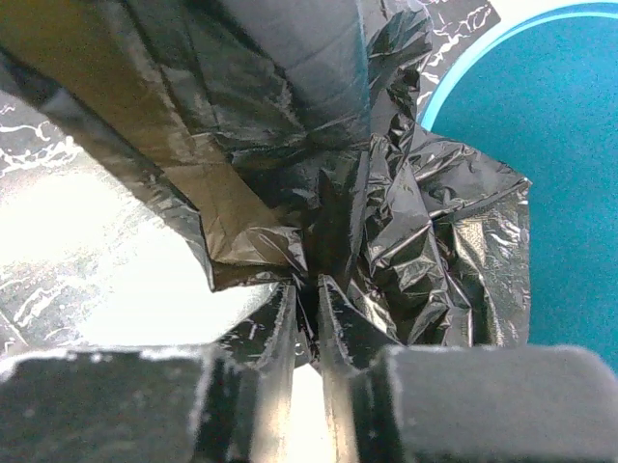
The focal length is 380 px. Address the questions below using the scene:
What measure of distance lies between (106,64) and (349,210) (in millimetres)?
72

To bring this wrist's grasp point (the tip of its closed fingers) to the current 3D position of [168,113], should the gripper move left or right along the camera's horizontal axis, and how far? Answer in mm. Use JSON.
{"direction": "left", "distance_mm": 31}

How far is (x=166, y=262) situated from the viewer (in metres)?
0.435

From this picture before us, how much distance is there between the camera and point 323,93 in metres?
0.080

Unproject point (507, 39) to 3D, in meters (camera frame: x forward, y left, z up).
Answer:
(0.207, -0.107, 0.109)

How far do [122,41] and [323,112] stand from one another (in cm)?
4.2

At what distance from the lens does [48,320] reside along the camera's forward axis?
0.417 metres

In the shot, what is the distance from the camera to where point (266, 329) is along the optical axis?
0.090 meters

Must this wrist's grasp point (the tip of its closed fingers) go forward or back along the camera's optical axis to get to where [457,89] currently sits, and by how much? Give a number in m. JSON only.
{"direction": "forward", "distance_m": 0.061}

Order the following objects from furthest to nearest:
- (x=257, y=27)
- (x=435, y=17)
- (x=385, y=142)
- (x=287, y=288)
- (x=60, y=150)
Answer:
(x=435, y=17)
(x=60, y=150)
(x=385, y=142)
(x=287, y=288)
(x=257, y=27)

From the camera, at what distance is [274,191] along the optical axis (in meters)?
0.112

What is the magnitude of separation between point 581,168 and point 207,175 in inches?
14.13

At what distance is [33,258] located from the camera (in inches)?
16.33

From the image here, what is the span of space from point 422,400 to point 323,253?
0.098 metres

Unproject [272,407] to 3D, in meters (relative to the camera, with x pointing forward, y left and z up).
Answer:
(0.070, 0.007, -0.032)

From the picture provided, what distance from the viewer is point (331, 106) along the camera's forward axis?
0.084 m

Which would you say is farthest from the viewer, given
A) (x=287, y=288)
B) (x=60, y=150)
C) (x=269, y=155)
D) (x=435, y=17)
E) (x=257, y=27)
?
(x=435, y=17)

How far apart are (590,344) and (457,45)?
1.271 ft

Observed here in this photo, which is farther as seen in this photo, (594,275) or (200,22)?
(594,275)

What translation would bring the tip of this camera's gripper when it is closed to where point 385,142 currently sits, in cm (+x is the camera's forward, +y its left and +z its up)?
(0.0, -3.1, 5.6)

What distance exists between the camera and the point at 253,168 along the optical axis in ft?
0.346

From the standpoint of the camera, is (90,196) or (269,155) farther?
(90,196)

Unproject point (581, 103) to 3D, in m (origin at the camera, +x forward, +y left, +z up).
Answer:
(0.291, -0.209, 0.103)

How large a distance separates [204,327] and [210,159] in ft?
1.231

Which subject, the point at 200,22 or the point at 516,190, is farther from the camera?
the point at 516,190

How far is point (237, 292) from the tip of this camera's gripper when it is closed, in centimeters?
31.1

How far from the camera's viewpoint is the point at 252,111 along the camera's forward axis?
86mm
